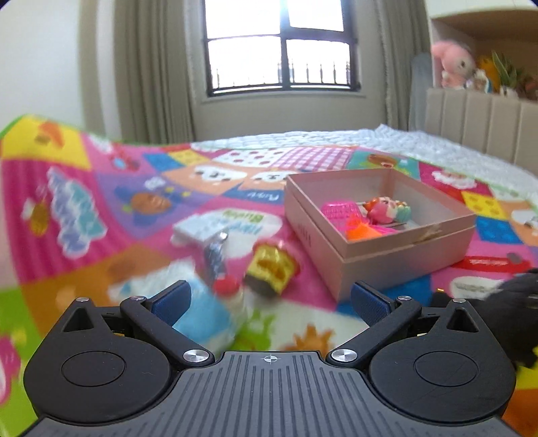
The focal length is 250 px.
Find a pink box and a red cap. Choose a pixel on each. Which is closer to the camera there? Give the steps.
Pink box: pixel (436, 241), depth ~ 22.5 cm
Red cap: pixel (227, 285), depth ~ 20.4 cm
Depths: 20.4 < 22.5
Closer: red cap
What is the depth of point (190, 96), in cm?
173.6
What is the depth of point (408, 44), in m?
1.681
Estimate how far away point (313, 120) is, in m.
2.104
